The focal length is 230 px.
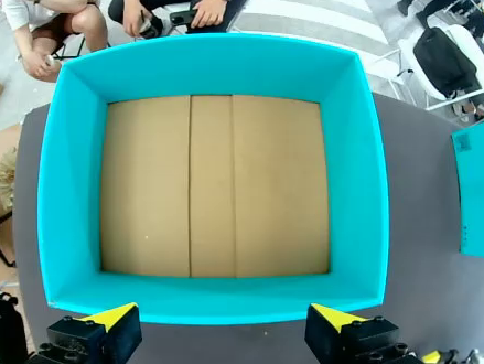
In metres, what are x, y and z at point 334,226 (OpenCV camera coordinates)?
(0.140, 0.063, 0.326)

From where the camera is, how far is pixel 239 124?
0.35 m

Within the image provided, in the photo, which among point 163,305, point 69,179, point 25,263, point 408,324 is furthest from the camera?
point 408,324

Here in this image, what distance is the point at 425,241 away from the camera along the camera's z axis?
0.36 m

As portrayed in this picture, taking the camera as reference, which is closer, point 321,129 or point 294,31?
point 321,129

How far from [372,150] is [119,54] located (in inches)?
12.26

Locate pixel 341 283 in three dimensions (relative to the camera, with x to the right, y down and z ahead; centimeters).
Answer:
(13.3, 12.8, 26.5)

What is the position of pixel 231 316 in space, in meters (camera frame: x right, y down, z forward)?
(-0.007, 0.119, 0.182)

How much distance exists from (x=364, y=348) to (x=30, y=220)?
19.73 inches

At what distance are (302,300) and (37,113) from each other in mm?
572

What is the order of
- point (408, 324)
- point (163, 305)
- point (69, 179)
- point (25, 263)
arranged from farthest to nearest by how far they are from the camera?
1. point (408, 324)
2. point (25, 263)
3. point (69, 179)
4. point (163, 305)

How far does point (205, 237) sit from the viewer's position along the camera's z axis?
32.0cm

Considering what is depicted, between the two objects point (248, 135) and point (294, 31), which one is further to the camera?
point (294, 31)

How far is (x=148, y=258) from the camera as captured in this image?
1.008 feet

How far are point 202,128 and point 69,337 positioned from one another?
32.3 cm

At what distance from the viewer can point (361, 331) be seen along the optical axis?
64 mm

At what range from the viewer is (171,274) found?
30.6 centimetres

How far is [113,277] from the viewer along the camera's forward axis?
277mm

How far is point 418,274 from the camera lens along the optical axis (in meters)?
0.35

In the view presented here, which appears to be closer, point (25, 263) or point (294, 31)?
point (25, 263)

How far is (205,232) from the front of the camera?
32.2 cm

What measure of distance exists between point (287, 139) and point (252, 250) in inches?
6.87

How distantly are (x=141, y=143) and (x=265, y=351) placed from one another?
1.272 ft
